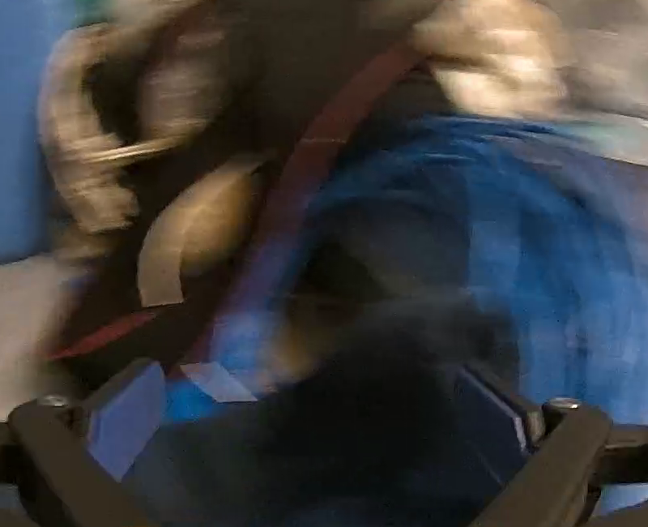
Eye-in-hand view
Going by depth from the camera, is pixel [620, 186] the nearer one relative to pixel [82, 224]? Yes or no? Yes.
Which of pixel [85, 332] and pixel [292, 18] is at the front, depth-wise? pixel [85, 332]
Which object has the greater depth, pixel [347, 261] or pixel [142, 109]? pixel [142, 109]
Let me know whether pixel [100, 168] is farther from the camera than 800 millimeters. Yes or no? No.
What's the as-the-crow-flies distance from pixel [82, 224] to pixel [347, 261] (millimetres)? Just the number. 239
